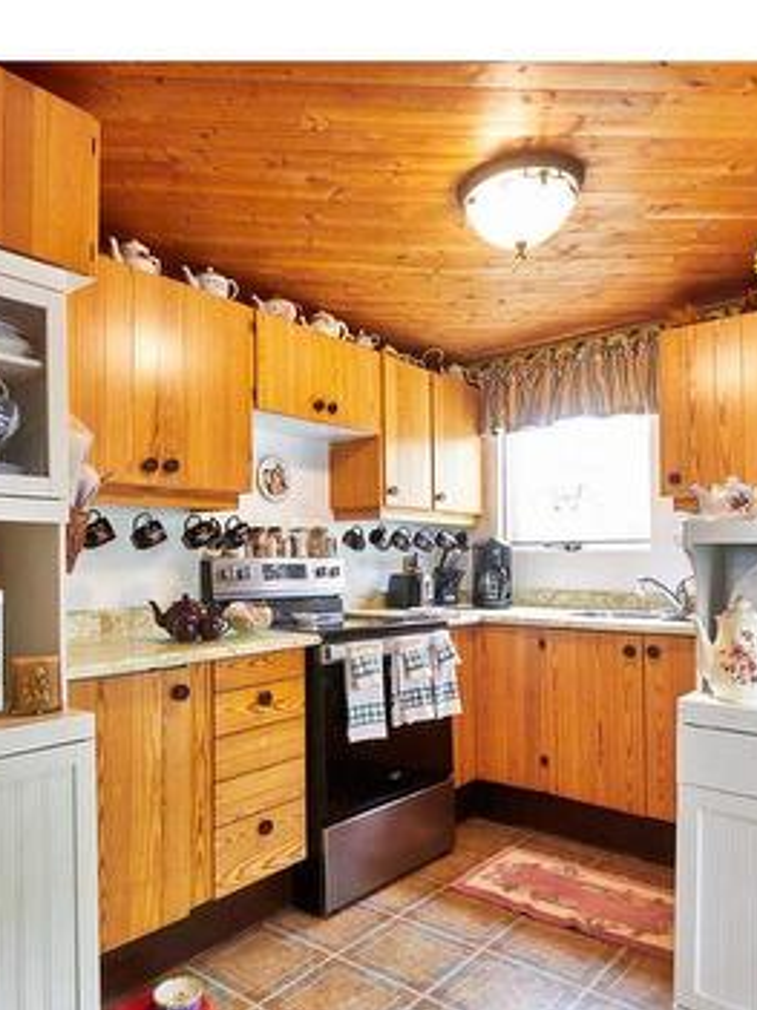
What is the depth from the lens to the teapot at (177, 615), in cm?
219.7
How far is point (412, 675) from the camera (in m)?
2.553
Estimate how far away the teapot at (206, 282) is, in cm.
246.6
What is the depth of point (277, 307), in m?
2.754
